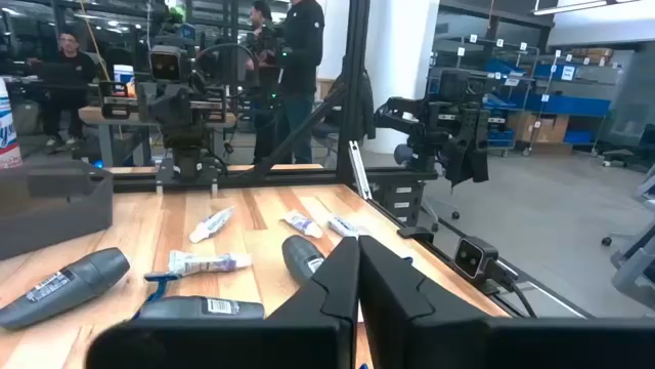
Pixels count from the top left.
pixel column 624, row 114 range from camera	4.70 m
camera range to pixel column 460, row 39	4.79 m
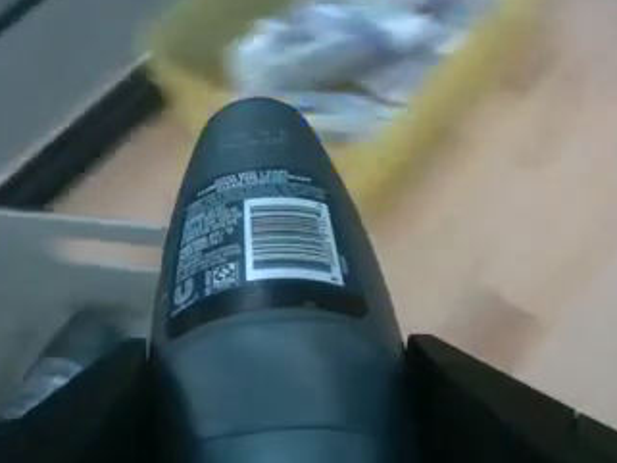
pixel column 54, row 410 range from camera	0.07 m
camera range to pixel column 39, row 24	1.74 m
